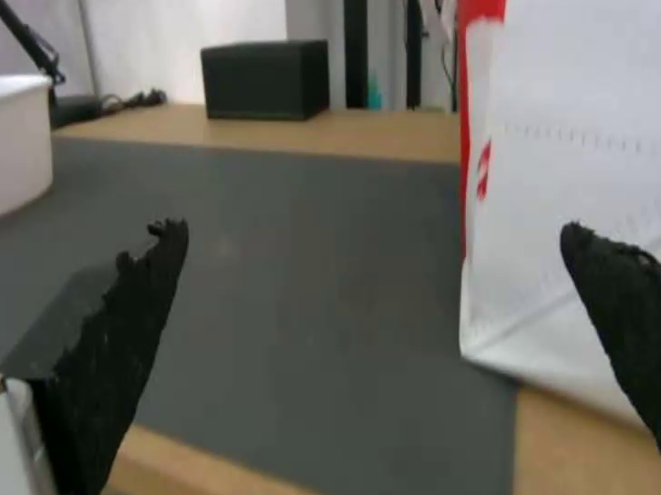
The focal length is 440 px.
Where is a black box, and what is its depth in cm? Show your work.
Position in the image: (253, 78)
Edge pixels: (204, 83), (328, 79)
Span in the image = sqrt((328 - 204)**2 + (83 - 79)**2) = 124 px
True span ~ 23.0 cm
Depth = focal length * true span / span in the image = 440 * 23.0 / 124 = 81.6 cm
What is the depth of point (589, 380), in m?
0.21
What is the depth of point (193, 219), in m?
0.46
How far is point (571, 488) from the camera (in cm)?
19.1
